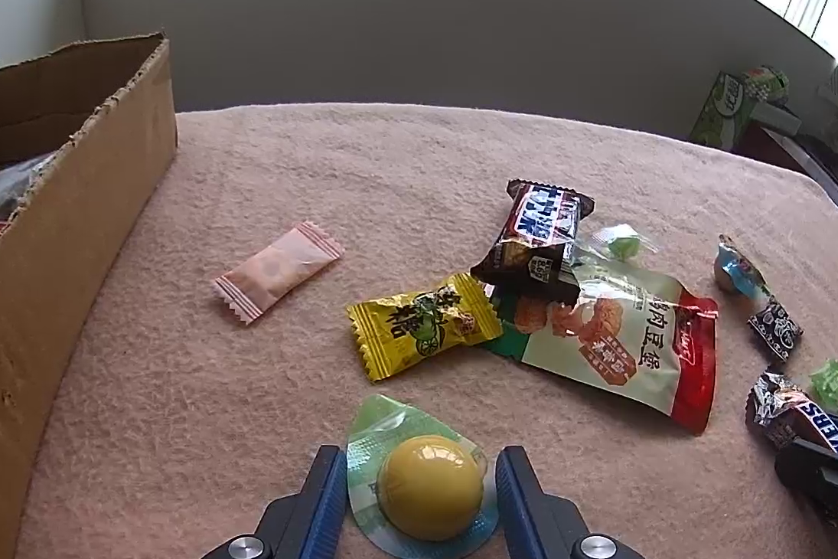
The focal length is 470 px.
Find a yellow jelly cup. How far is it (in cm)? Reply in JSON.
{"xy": [428, 487], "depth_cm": 10.8}
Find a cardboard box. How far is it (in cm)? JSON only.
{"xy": [49, 257], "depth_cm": 10.0}
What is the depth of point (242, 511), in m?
0.109
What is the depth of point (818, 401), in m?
0.167
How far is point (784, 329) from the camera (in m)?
0.183
